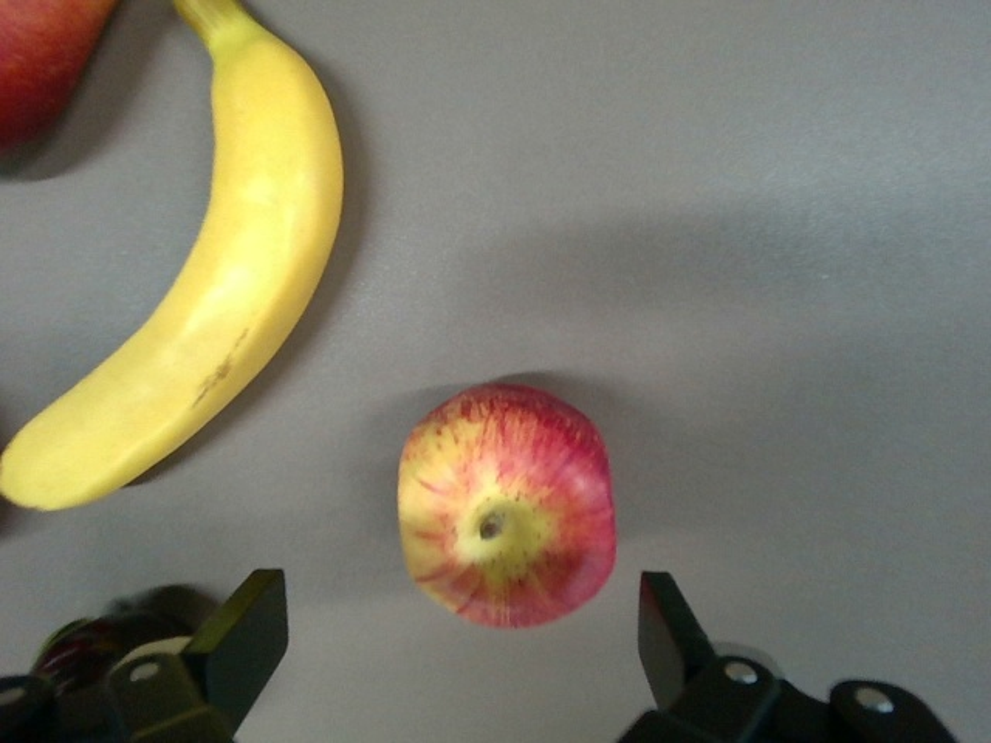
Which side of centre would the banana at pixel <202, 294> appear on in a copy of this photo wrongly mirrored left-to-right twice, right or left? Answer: left
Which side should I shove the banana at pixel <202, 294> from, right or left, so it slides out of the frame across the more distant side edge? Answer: left
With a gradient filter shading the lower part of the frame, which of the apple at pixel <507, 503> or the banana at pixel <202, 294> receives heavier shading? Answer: the apple
